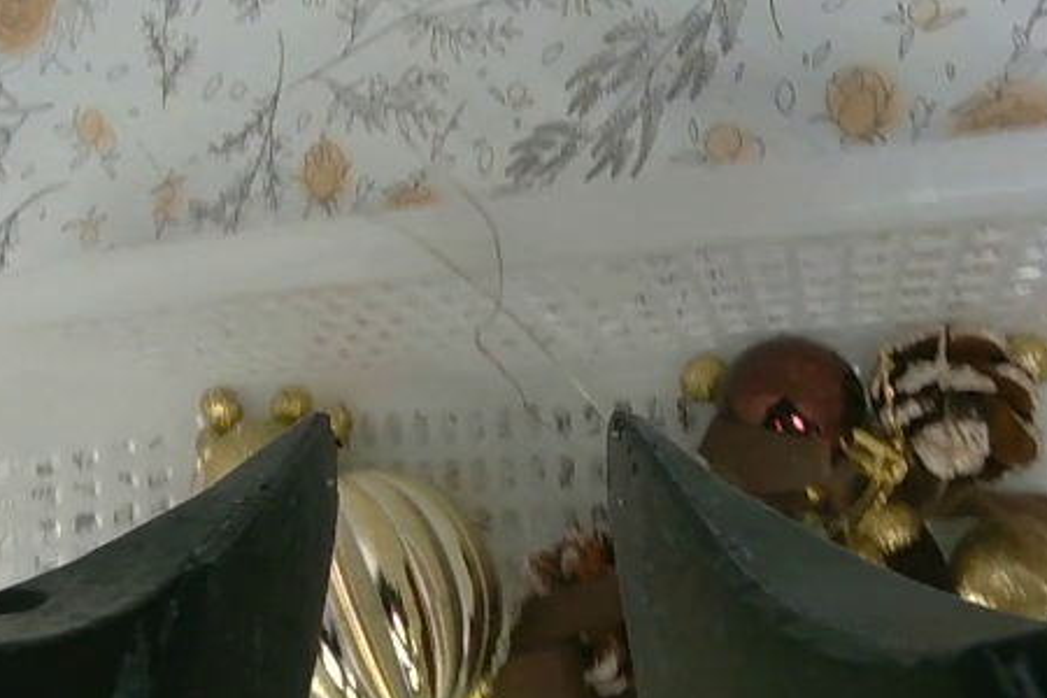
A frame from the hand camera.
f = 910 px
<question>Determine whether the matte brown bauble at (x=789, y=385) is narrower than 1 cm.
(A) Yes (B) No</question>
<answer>B</answer>
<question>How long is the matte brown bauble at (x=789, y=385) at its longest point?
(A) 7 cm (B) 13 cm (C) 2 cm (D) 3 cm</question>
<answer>D</answer>
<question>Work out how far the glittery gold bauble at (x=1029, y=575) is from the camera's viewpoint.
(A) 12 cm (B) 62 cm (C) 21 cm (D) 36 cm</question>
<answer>C</answer>
